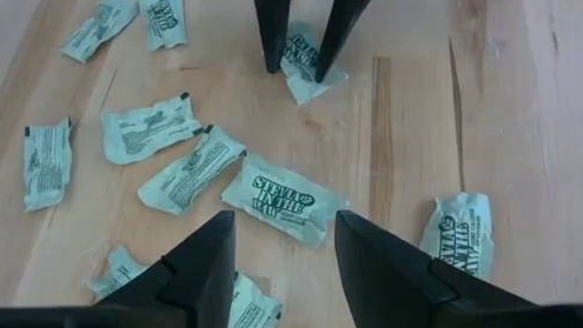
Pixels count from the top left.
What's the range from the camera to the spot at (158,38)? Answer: 0.252 m
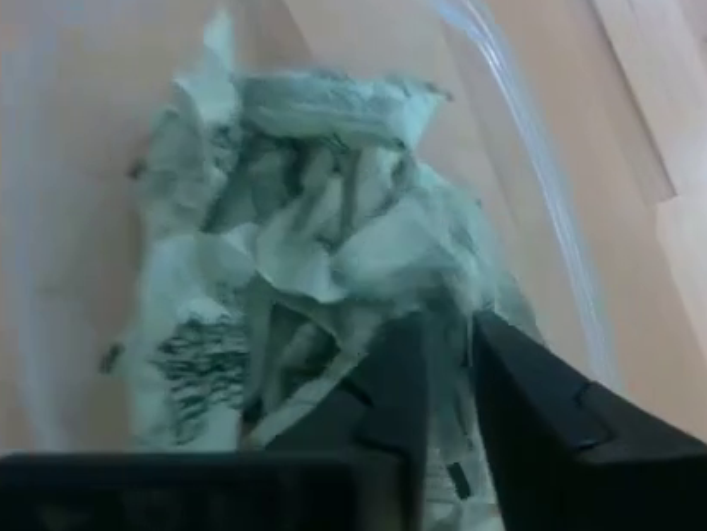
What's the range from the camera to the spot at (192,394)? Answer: 0.108 m
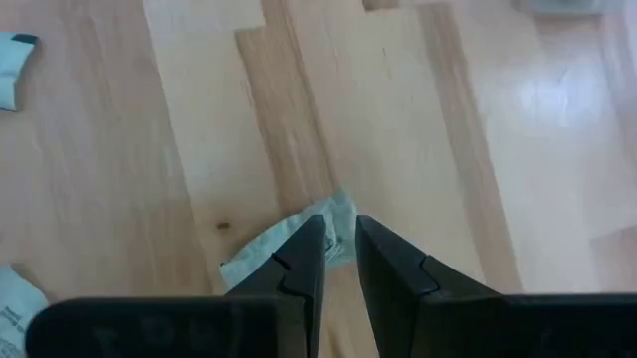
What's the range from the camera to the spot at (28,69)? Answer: 0.111 m
